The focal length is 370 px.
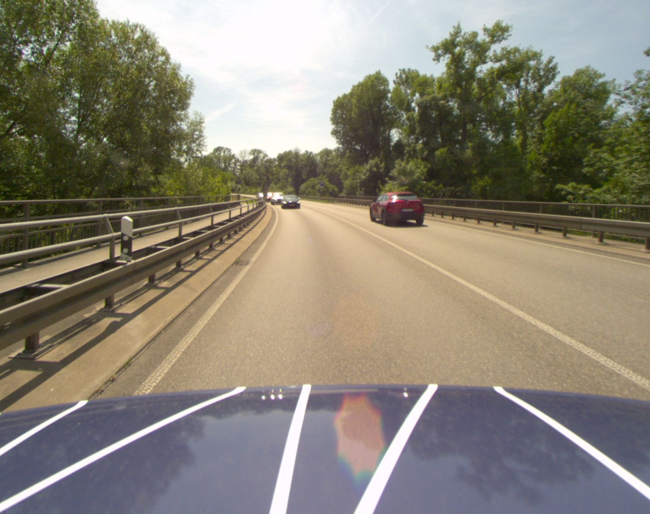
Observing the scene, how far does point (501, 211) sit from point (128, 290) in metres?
15.9

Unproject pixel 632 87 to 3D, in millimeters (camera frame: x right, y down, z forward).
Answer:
(18974, -10488, 22633)

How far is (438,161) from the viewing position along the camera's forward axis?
5781 centimetres

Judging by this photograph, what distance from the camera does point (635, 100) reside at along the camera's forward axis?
22674mm

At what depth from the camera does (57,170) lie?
13.1 metres

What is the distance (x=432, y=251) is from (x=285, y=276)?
4797 mm

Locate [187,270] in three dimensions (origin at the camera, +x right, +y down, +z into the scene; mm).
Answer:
(-2931, 280, 7935)

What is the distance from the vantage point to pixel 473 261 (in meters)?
9.10

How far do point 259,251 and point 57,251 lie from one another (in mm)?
5059

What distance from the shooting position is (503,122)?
174 feet

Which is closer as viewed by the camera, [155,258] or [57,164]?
[155,258]

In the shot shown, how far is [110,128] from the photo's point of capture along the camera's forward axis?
19.2 metres

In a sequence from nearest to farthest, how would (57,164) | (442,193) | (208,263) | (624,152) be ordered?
(208,263) → (57,164) → (624,152) → (442,193)

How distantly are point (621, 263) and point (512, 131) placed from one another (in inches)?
2060

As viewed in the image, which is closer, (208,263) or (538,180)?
(208,263)

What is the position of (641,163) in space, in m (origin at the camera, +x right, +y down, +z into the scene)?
(18.61, -5.55, 22.31)

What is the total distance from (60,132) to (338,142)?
6660 centimetres

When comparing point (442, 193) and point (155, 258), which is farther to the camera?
point (442, 193)

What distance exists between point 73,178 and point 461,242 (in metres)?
17.0

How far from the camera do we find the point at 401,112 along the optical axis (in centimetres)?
6993

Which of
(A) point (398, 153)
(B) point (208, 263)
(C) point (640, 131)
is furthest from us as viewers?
(A) point (398, 153)

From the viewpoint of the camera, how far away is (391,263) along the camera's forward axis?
9.14 meters

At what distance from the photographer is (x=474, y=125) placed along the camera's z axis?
60.0 metres
